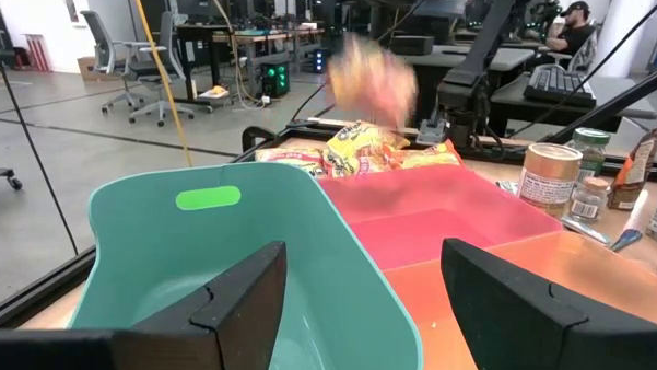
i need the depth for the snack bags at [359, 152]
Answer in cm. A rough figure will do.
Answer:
58 centimetres
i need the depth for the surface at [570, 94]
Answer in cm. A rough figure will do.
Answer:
83 centimetres
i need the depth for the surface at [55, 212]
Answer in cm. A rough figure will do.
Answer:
215 centimetres
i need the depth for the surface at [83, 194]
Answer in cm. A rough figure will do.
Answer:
237 centimetres
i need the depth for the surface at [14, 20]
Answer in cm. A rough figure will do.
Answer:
514 centimetres
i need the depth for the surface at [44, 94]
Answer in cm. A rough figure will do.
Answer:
465 centimetres
